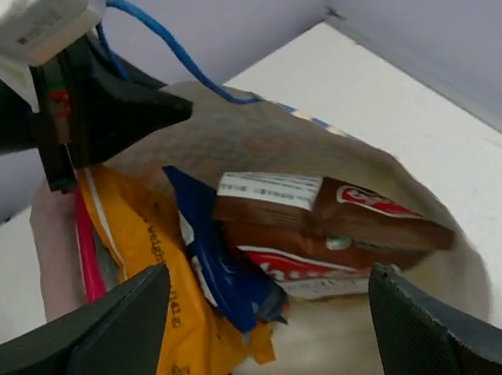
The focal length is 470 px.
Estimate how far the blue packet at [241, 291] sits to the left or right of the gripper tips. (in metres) Lining my fingers up with the blue packet at [241, 291] takes a sideways move of 0.021 m left.
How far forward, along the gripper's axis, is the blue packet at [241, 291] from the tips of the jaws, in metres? The forward offset of the blue packet at [241, 291] from the gripper's fingertips along the gripper's pointing direction is 0.095 m.
